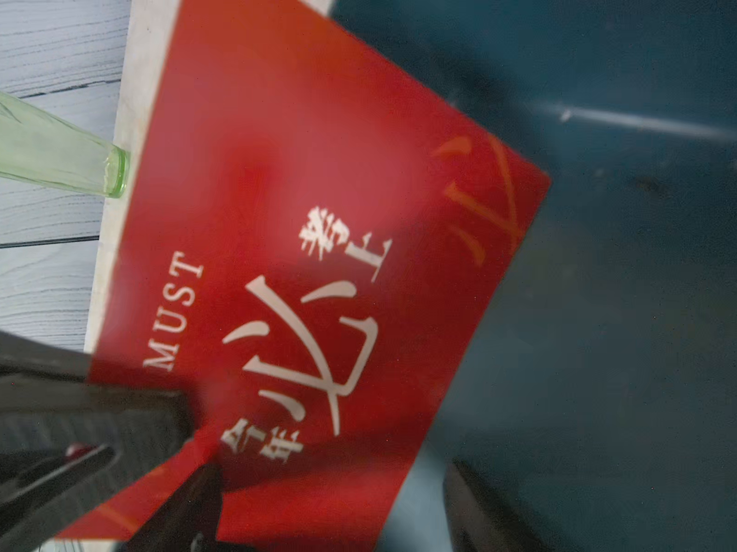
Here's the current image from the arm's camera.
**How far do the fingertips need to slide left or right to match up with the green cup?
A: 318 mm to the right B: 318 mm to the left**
B

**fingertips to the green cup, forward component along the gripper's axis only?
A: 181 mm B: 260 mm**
B

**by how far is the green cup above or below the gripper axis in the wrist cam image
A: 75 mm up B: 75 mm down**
A

